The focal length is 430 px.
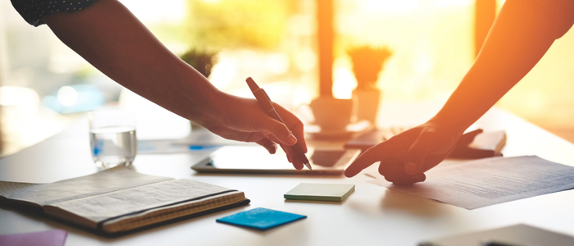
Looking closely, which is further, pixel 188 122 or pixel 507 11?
pixel 188 122

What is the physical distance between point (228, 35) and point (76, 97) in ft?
6.36

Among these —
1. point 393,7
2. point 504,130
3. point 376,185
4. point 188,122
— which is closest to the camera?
point 376,185

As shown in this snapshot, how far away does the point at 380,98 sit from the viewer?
1.70 m

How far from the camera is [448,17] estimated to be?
3.65m

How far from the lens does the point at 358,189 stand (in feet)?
2.65

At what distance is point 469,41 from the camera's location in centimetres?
349

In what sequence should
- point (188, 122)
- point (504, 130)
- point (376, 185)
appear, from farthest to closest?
point (188, 122)
point (504, 130)
point (376, 185)

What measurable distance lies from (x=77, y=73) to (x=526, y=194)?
195 inches

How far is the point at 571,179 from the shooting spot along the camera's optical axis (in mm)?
783

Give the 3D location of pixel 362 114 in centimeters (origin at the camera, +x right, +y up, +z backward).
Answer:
(30, 3, -170)

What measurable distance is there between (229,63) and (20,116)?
7.50 ft

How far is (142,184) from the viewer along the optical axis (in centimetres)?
78

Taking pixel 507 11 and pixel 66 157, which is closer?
pixel 507 11

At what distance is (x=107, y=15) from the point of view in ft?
2.72

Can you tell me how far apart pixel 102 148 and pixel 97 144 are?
2 centimetres

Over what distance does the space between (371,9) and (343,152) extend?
9.94ft

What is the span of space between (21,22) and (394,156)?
16.0 feet

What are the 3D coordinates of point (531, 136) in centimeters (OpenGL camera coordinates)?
(73, -4, -128)

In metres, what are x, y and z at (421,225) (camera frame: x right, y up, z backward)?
(0.19, -0.14, -0.59)

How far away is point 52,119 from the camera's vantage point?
4684mm

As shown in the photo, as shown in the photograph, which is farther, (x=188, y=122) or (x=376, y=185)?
(x=188, y=122)

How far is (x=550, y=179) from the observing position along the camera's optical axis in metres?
0.80
